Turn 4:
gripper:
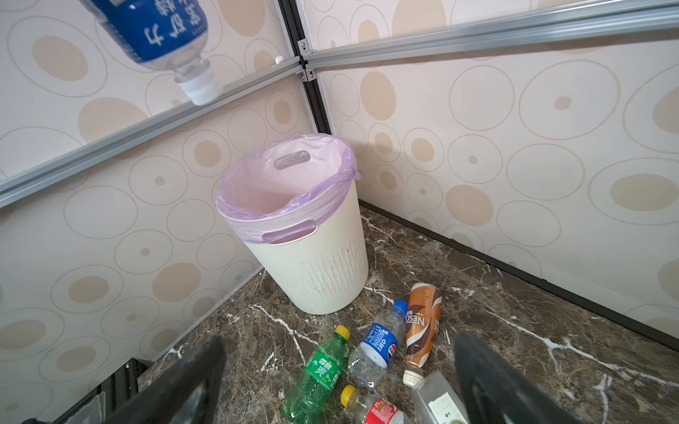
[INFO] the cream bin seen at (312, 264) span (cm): 37.5
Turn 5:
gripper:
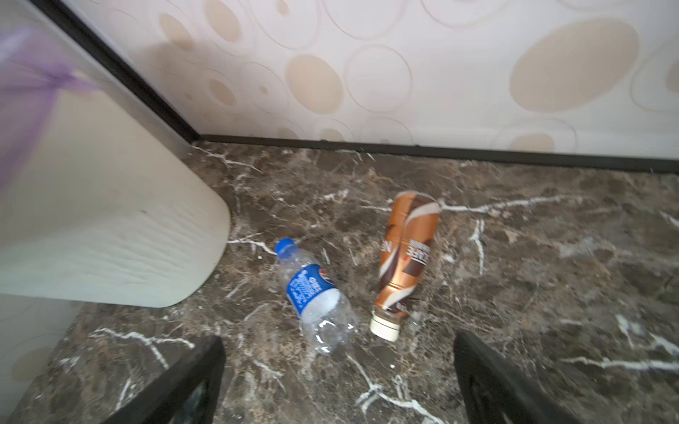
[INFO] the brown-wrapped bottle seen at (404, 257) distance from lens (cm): 27.3
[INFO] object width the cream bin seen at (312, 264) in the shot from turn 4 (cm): 21.7
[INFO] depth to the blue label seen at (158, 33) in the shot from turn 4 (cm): 16.2
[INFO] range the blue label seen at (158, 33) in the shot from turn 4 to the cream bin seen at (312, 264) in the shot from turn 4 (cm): 34.3
